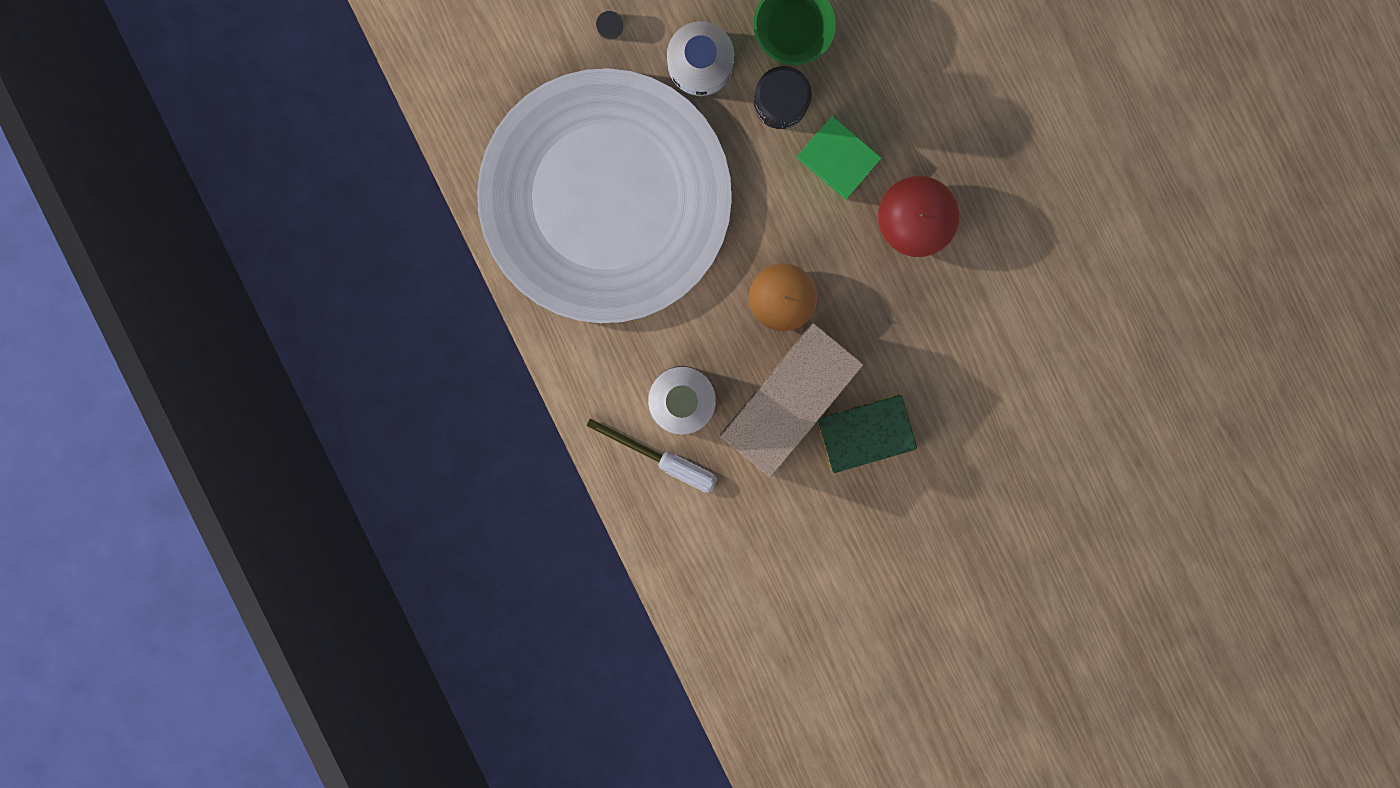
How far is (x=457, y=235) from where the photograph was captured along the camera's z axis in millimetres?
4687

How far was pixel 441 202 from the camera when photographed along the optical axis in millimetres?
4686

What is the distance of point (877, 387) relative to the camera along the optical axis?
3.784 meters

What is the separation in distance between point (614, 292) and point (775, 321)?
0.536ft

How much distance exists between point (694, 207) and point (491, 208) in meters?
0.197

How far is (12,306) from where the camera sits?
468.8cm

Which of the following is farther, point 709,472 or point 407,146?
point 407,146

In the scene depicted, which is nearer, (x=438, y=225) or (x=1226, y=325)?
(x=1226, y=325)

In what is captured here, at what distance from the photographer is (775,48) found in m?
3.772

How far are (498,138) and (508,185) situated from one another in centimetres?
4.7

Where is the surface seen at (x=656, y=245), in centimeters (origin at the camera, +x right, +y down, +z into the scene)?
(-4.2, -14.5, 377.7)

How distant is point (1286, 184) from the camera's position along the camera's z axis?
3781 mm

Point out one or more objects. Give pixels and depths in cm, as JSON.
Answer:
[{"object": "box", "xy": [791, 400], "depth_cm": 369.9}, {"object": "bottle", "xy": [682, 400], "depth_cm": 361.3}]

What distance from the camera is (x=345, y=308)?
4.688 metres

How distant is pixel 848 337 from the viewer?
12.411 ft

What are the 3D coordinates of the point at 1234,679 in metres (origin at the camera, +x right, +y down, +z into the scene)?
(0.523, 0.279, 3.789)

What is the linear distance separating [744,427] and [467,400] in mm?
1042
